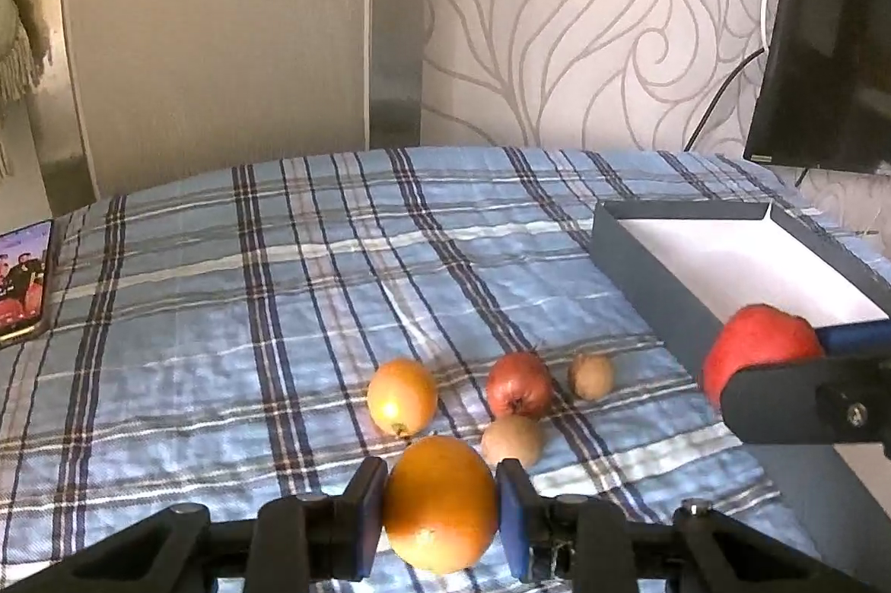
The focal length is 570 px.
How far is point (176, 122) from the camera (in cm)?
47.1
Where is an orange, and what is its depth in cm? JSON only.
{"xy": [441, 505], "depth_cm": 13.2}
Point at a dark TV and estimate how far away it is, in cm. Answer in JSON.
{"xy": [868, 42], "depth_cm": 58.0}
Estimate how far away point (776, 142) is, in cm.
65.3
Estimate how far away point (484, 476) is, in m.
0.14
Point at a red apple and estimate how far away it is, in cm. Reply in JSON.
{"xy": [762, 334], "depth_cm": 12.7}
